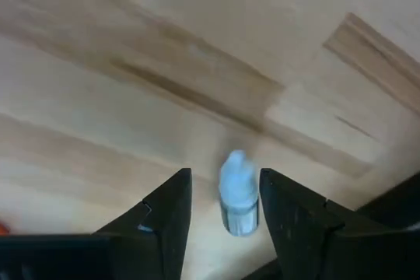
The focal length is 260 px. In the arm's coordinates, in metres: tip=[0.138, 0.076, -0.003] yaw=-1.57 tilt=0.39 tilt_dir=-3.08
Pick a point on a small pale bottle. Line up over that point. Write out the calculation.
Small pale bottle: pixel (237, 193)
Going straight down, the gripper lands at: (230, 169)
Offset right in the picture ≈ 0.004 m
Offset up in the picture ≈ -0.010 m
Picture right, in the arm's axes = (cos(yaw), sin(yaw)) = (cos(-1.57), sin(-1.57)) = (0.001, -1.000)
Picture up, in the arm's axes = (-sin(yaw), cos(yaw)) = (1.000, 0.001)
Move = offset right * picture right + offset up * picture up = 0.004 * (0.001, -1.000) + (-0.010) * (1.000, 0.001) = (-0.010, -0.004) m
Target = tip + move = (0.138, 0.076) + (-0.010, -0.004) = (0.128, 0.072) m
Distance to move = sqrt((-0.010)^2 + (-0.004)^2) = 0.011 m
Already lined up (within 0.02 m)? 0.011 < 0.02, so yes
